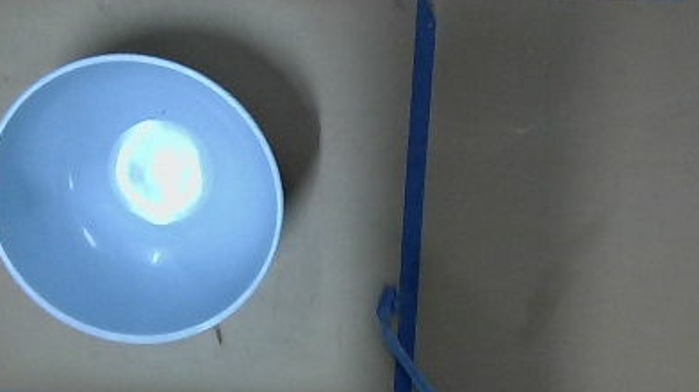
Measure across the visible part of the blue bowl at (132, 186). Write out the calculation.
True span ≈ 13.7 cm
Opposite edges: (133, 56), (133, 341)
Apparent span = 341 - 56 = 285 px
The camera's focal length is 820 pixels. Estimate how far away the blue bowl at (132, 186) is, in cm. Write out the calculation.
Depth = focal length · true span / apparent span = 820 · 13.7 / 285 = 39.4 cm
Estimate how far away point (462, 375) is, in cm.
45.6
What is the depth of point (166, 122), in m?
0.416
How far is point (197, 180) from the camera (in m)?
0.425
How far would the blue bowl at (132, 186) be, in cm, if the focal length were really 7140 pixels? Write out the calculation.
Depth = focal length · true span / apparent span = 7140 · 13.7 / 285 = 343.2 cm
